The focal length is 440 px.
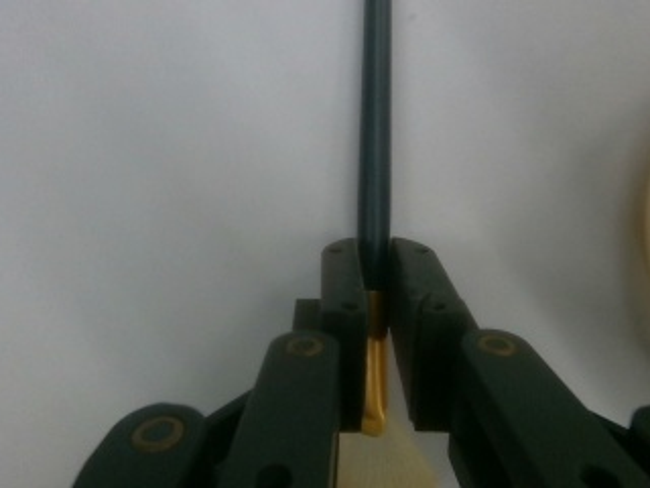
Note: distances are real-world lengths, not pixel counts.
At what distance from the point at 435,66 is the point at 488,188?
1.40 inches

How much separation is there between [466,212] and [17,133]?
0.409ft

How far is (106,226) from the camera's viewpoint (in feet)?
0.402

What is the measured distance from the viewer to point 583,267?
0.119 meters

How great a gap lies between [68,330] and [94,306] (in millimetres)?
10

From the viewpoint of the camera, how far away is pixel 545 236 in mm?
119

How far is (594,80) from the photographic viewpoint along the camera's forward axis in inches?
4.58

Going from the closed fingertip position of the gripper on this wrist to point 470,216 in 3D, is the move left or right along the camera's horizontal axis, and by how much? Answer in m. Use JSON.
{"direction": "right", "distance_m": 0.029}

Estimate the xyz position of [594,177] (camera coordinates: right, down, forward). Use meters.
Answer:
(0.073, -0.018, 0.118)

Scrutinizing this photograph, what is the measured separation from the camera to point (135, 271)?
123 millimetres

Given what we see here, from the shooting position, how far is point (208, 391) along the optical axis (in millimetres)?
124

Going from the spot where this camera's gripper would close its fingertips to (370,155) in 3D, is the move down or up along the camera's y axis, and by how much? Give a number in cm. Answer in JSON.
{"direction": "up", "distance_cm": 3.0}

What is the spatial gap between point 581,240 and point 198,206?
0.105m

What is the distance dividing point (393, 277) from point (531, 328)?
0.179 ft

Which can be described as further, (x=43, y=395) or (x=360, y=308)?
(x=43, y=395)

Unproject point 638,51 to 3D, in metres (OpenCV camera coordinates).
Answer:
(0.084, -0.051, 0.116)

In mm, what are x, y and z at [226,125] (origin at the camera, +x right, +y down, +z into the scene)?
(-27, -32, 120)

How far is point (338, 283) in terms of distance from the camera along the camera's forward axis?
8.0cm

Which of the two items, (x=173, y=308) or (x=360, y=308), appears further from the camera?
(x=173, y=308)

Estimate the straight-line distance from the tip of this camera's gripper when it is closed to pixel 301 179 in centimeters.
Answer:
3.1

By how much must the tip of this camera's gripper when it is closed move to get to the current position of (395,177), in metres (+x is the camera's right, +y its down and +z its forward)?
(0.008, -0.025, 0.007)

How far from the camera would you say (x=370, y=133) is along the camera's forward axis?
116 millimetres

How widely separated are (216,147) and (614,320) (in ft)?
0.391

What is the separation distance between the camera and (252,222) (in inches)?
4.77
